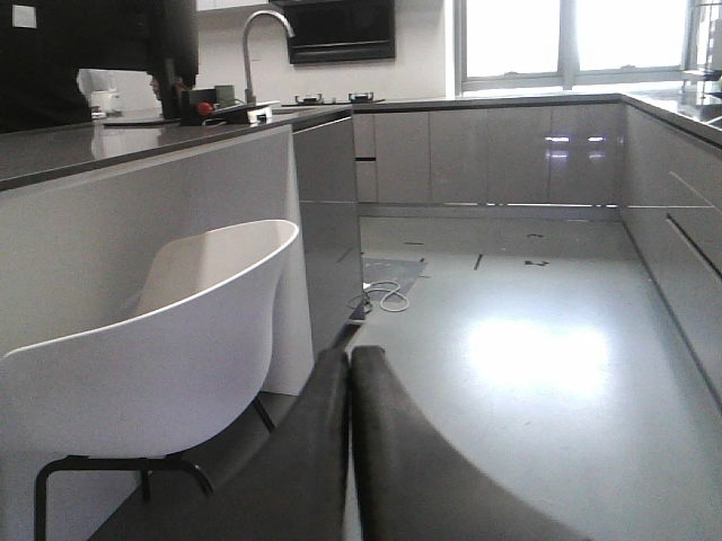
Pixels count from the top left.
[request] Checking: how far is the spot at (542, 497) from my camera right now in m? Just the number.
[reply] 1.4
[request] Length of the straight line joining the spot at (457, 419) and the spot at (542, 497) in m? Just the number.
[reply] 0.4
[request] In this image, is the spot at (457, 419) over 1 meter away from the camera? (Y/N)
[reply] Y.
[request] Need depth of the spot at (211, 293) from the camera. In m, please. Just the number.
[reply] 0.8
[request] Give the range difference of the spot at (212, 233) relative to the spot at (43, 330). In m, please. Just the number.
[reply] 0.3
